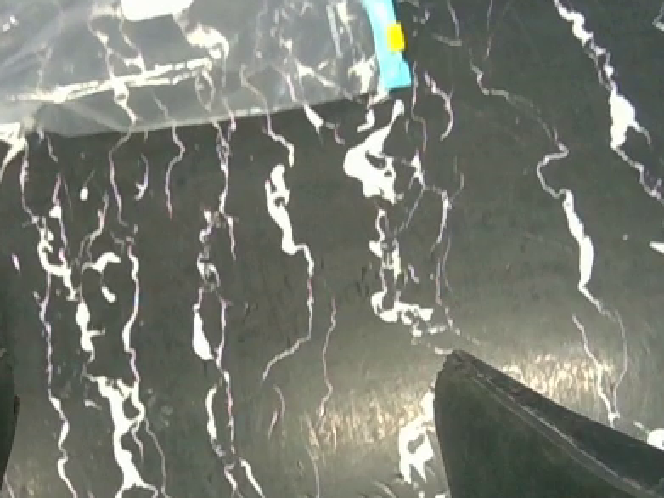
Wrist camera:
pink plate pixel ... not in view
